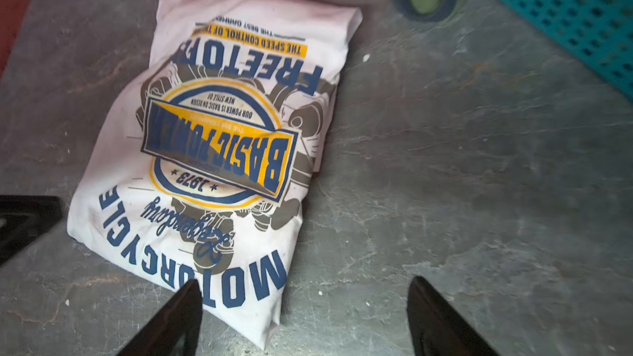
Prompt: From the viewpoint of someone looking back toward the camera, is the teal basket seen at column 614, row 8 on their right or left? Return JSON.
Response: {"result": "left"}

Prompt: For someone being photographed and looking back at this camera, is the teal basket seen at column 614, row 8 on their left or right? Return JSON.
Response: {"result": "left"}

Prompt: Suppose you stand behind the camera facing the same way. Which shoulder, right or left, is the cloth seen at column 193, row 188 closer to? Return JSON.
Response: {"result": "left"}

